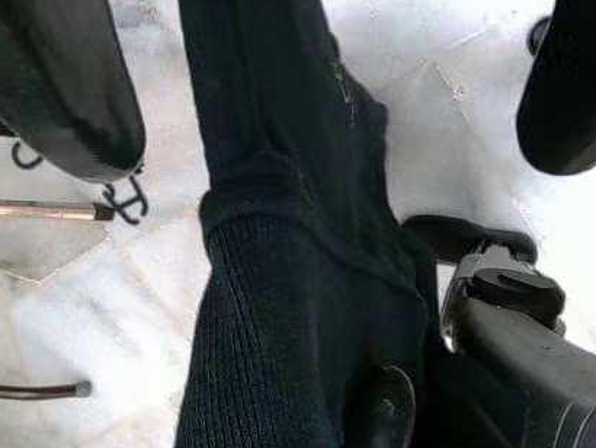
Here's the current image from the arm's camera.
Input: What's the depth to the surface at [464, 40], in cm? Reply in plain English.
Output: Roughly 75.0 cm.
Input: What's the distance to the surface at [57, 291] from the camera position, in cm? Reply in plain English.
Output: 94.3 cm.
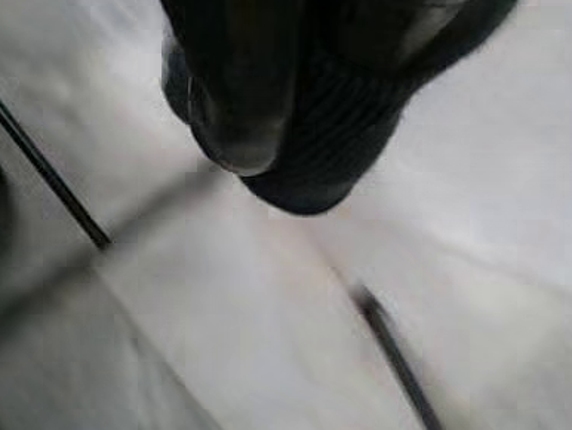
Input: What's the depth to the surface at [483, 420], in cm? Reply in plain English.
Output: Roughly 70.4 cm.
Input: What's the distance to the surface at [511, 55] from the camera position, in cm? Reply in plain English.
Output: 61.7 cm.
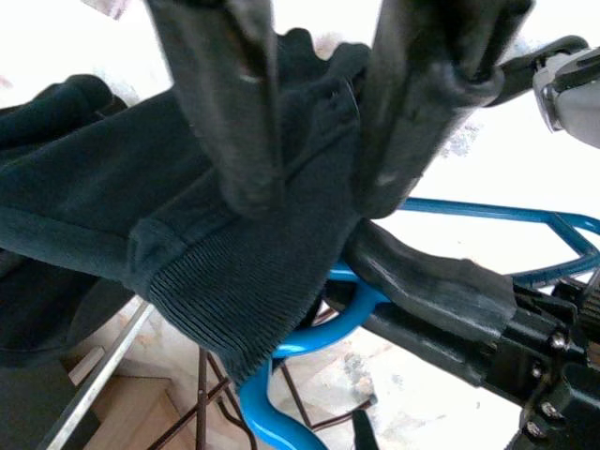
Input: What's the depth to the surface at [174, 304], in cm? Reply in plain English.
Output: Roughly 9.1 cm.
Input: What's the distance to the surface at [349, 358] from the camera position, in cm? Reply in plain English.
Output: 104.6 cm.
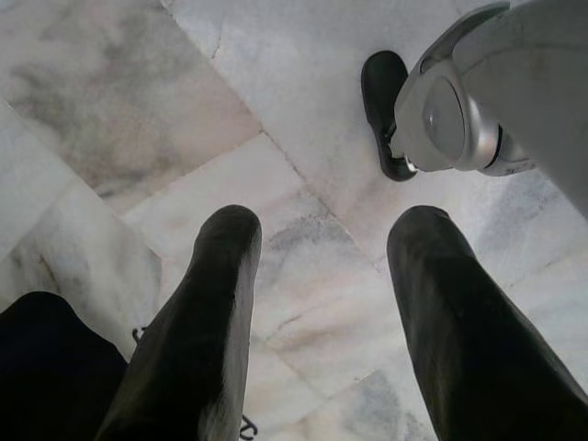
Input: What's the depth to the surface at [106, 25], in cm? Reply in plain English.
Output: Roughly 52.7 cm.
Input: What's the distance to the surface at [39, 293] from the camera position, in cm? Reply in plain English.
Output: 69.4 cm.
